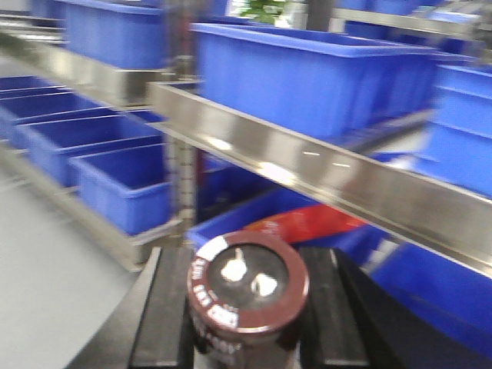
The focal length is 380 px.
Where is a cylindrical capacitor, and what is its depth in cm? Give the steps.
Pixel: (248, 282)
Endpoints: (189, 300), (305, 300)
Apparent span = 305 - 189 = 116 px
Actual span: about 2.9 cm
Depth = focal length * actual span / apparent span = 380 * 2.9 / 116 = 9.5 cm
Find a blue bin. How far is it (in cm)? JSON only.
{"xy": [144, 209], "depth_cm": 128.7}
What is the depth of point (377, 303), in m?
0.09
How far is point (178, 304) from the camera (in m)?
0.10
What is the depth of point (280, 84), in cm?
69.7
